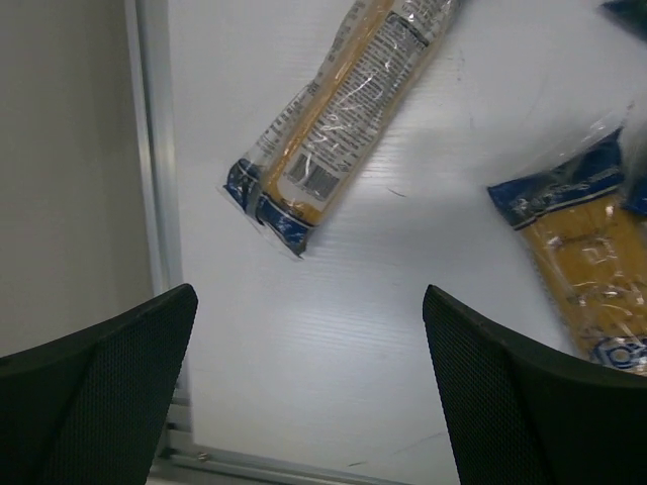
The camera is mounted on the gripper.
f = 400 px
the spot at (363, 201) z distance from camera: 292 millimetres
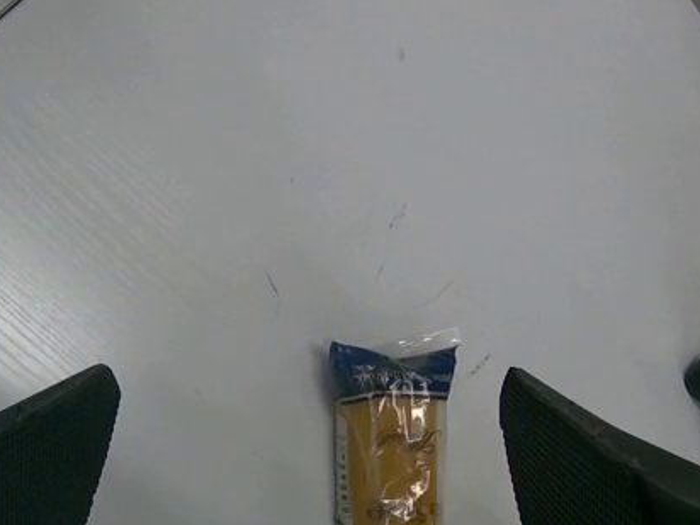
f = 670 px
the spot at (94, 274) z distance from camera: 309 millimetres
